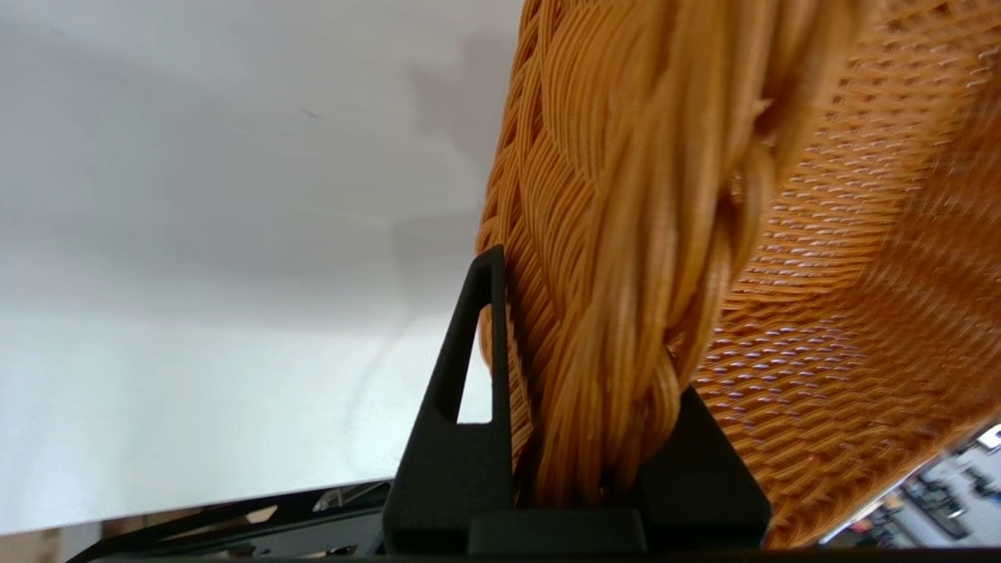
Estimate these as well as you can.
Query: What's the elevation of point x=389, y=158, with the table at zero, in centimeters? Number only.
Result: 0.0
